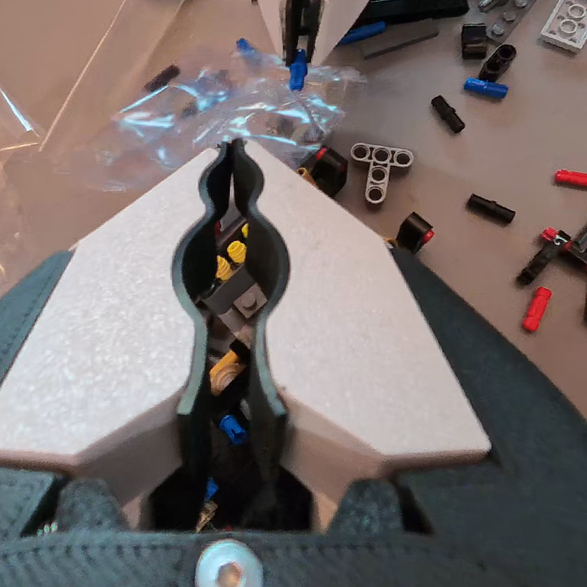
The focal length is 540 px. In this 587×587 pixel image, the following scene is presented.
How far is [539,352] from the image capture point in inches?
7.81

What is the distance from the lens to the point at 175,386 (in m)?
0.073

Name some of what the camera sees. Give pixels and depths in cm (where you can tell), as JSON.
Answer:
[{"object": "blue pin", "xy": [298, 68], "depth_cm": 15.7}, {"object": "small clear plastic bag", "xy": [218, 110]}]

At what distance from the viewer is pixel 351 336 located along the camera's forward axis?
8.2 centimetres

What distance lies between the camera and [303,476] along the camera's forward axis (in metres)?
0.078

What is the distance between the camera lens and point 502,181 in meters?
0.208

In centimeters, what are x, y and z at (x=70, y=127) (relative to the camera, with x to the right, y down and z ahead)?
(-10.1, -7.5, 22.1)

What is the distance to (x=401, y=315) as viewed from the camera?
0.086m

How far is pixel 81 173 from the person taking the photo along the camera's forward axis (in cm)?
21.7

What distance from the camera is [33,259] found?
212mm
